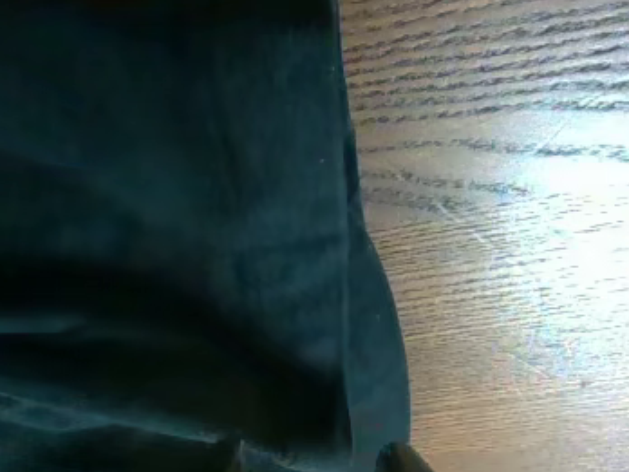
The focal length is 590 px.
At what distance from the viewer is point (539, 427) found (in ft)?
0.606

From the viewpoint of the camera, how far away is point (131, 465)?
0.181m

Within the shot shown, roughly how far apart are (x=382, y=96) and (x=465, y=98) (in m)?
0.017

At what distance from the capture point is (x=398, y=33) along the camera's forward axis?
0.373 feet

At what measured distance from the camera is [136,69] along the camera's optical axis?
0.369ft

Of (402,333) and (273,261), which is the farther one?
(402,333)

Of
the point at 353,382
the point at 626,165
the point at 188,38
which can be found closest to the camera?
the point at 188,38

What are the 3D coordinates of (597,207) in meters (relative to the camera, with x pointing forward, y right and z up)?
(0.136, 0.066, 0.007)

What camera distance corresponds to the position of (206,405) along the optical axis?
0.157 metres

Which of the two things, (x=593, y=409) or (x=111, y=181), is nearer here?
(x=111, y=181)

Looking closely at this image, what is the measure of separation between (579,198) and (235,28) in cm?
8.5

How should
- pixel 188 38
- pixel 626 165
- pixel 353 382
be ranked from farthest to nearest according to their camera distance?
pixel 353 382 > pixel 626 165 > pixel 188 38

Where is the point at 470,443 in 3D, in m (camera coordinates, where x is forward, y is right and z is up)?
(0.190, 0.051, -0.068)

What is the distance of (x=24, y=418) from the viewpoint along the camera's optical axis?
167 millimetres

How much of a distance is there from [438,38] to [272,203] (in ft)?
0.154

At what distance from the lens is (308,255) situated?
13.5 cm

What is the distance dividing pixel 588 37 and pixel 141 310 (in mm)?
114

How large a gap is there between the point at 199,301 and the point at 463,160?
0.070 metres

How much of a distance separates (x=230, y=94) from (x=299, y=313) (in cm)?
5.7

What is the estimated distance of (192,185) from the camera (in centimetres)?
12.5

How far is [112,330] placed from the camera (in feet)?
0.474

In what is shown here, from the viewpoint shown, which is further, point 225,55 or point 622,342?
point 622,342

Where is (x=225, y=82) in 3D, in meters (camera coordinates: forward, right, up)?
(0.113, -0.017, 0.029)
